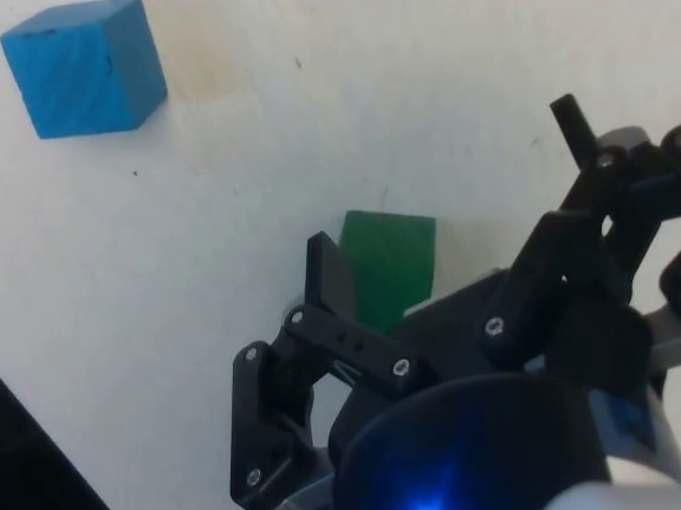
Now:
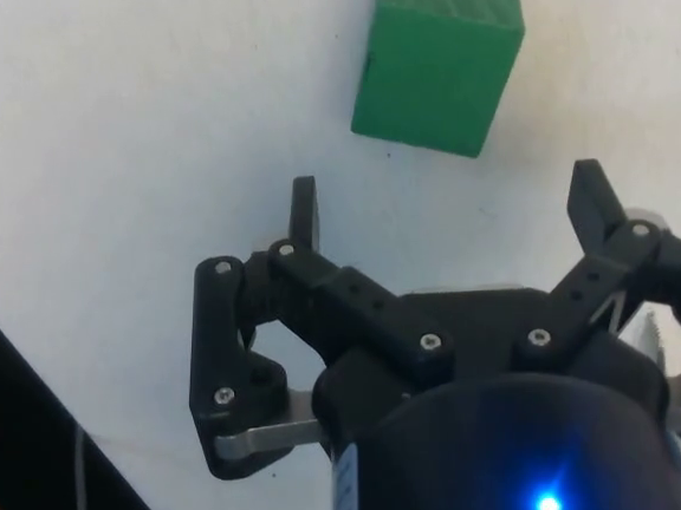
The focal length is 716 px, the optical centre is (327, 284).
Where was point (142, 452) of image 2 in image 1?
out of view
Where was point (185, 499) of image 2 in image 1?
out of view
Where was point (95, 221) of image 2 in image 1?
[164, 403]
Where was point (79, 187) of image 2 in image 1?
[152, 380]
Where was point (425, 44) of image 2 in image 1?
[369, 276]
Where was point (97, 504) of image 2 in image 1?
out of view
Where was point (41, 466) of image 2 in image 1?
out of view
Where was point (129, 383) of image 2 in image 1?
out of view
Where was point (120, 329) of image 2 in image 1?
[187, 487]
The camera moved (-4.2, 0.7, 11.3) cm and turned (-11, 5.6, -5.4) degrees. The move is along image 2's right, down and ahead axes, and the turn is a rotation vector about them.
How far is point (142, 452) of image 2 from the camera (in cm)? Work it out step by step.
Match in image 1: out of view, so can't triangulate
Depth ≈ 52.5 cm
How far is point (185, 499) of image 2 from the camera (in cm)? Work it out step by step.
Match in image 1: out of view, so can't triangulate
Depth ≈ 56.7 cm
